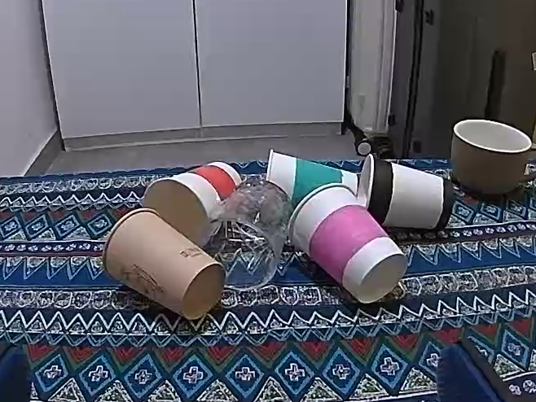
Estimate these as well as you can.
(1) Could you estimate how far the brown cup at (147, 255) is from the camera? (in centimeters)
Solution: That's 39 centimeters.
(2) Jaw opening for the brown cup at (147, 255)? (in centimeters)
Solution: Approximately 6 centimeters.
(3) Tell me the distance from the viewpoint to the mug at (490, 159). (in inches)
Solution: It's roughly 21 inches from the lens.
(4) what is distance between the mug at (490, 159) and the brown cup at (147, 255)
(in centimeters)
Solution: roughly 39 centimeters
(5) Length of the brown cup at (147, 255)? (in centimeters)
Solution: Estimated 10 centimeters.
